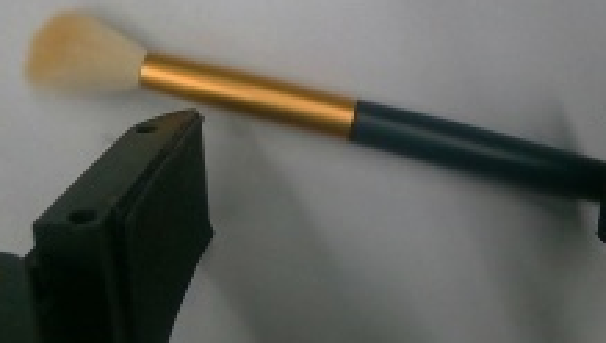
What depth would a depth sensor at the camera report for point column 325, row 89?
10.5 centimetres.
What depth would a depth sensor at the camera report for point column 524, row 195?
10.6 centimetres.
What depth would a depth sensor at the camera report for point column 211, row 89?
10.4 centimetres.
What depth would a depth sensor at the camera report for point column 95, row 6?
10.5 centimetres.
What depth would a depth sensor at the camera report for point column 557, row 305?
10.9 centimetres.
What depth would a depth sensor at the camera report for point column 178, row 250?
8.2 centimetres.
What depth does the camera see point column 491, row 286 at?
10.9 centimetres.
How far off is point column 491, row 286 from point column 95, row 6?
8.6 centimetres.
